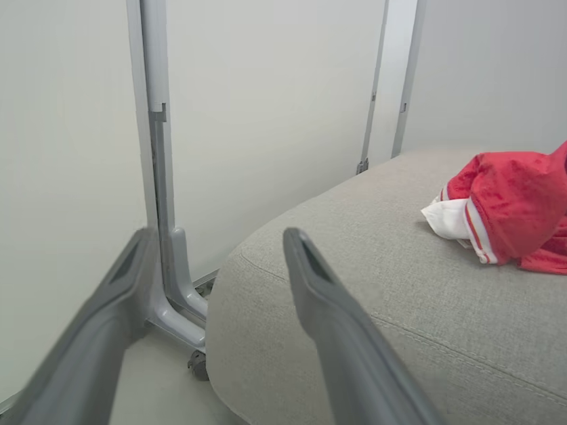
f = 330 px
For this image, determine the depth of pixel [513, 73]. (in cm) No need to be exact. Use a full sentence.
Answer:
The distance from the camera to pixel [513, 73] is 117 cm.
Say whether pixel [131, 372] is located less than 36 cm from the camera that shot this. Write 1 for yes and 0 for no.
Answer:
0
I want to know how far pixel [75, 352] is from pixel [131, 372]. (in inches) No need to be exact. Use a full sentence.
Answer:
The estimated distance from pixel [131, 372] to pixel [75, 352] is 27 in.
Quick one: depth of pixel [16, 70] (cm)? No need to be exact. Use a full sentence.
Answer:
Relative to the camera, pixel [16, 70] sits at a depth of 37 cm.
